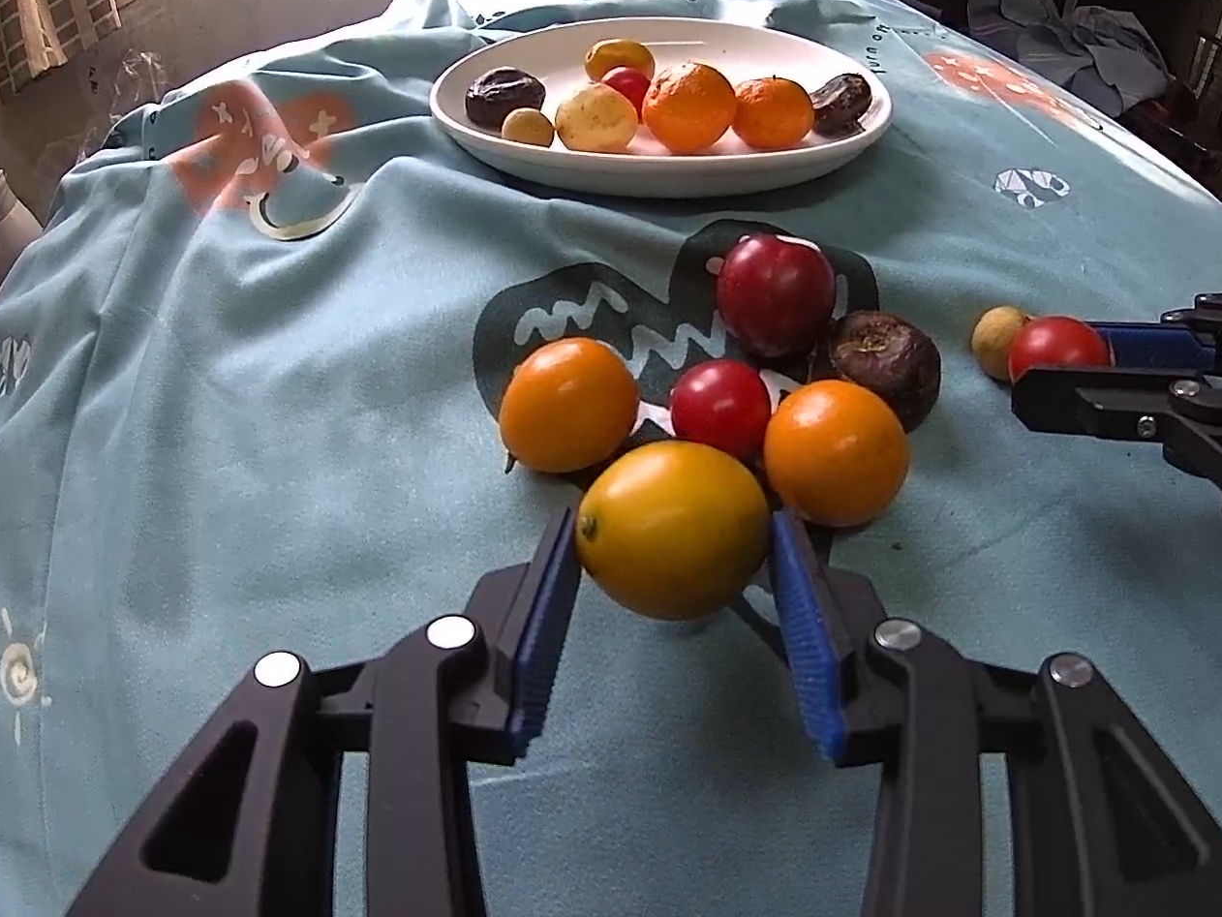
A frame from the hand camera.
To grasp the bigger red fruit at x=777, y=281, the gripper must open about 4 centimeters.
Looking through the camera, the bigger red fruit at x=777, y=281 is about 18 centimeters away.
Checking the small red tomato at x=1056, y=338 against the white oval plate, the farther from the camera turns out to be the white oval plate.
